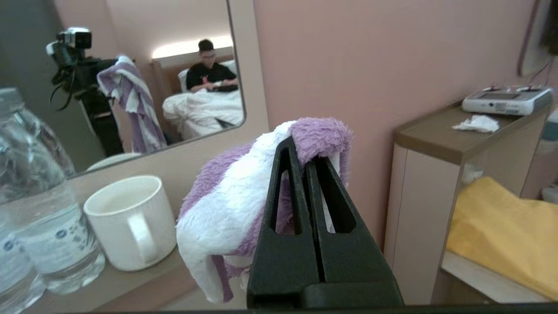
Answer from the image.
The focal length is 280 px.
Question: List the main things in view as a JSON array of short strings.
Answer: ["water bottles", "white mug", "purple and white striped cloth", "black gripper", "mirror", "person in the mirror", "bed in the mirror", "cabinet", "white device on the cabinet", "crumpled white tissue", "yellow item"]

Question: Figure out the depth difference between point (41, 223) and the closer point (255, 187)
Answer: about 0.173 m

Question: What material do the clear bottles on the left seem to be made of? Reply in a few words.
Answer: Clear plastic

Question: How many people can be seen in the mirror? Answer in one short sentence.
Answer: One person can be seen in the mirror.

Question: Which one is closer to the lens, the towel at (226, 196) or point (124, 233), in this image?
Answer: the towel at (226, 196)

